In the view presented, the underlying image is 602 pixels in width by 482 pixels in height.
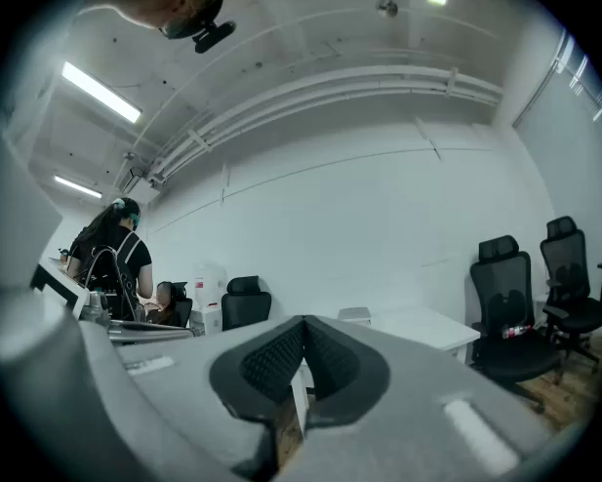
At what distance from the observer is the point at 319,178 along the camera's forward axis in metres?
1.354

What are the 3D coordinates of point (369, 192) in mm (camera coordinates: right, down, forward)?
(592, -422, 1173)

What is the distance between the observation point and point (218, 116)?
1.212 m

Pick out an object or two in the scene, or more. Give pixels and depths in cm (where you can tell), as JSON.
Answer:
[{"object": "office chair", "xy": [505, 314]}, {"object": "container", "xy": [356, 316], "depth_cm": 76.2}]

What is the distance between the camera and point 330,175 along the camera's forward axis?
52.24 inches

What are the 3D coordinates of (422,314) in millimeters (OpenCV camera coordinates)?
(768, 468, 706)

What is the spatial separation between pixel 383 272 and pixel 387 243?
23.1 centimetres

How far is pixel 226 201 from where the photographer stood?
5.542 feet

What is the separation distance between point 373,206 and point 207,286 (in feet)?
5.560

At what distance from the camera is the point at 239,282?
1271mm

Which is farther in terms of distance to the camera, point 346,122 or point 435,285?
point 346,122

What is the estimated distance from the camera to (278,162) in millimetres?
1576

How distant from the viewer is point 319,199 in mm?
1305

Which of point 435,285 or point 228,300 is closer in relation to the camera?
point 435,285

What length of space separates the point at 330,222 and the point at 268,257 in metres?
0.637

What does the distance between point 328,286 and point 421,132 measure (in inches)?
76.01

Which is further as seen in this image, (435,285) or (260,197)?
(260,197)

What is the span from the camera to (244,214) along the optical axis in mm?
1548
